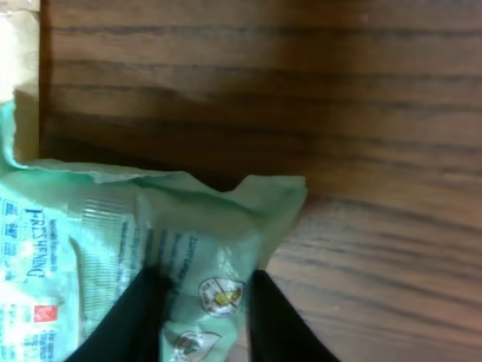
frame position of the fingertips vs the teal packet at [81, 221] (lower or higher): lower
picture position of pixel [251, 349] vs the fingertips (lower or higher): lower
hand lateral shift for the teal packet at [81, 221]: 0.029 m to the left
